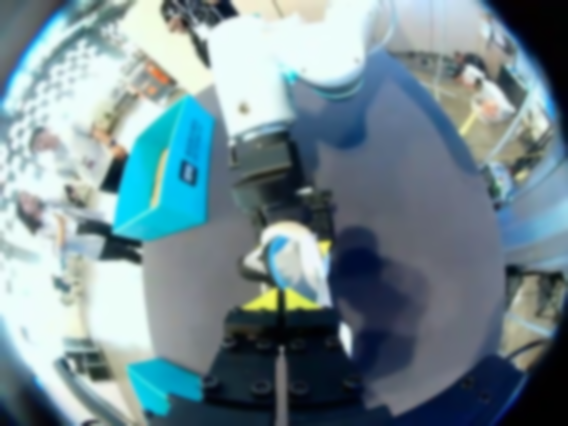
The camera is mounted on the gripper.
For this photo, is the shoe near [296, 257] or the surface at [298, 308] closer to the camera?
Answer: the surface at [298, 308]
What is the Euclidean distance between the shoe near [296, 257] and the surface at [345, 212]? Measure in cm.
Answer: 13.5 centimetres
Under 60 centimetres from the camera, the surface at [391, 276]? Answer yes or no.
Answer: yes
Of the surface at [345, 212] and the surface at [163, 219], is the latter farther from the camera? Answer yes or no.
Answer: yes
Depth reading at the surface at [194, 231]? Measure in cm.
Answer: 43.3 centimetres
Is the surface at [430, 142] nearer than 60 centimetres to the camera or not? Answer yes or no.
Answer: yes
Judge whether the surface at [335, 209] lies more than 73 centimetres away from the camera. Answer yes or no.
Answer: no
